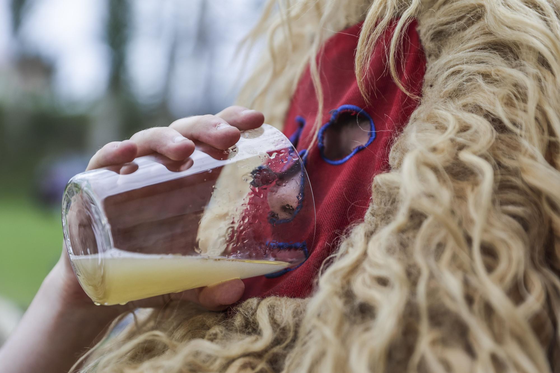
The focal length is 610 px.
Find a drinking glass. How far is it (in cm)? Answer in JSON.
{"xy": [189, 218], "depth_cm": 27.4}
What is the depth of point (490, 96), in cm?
27.5
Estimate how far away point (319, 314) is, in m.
0.258
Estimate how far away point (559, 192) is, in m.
0.253
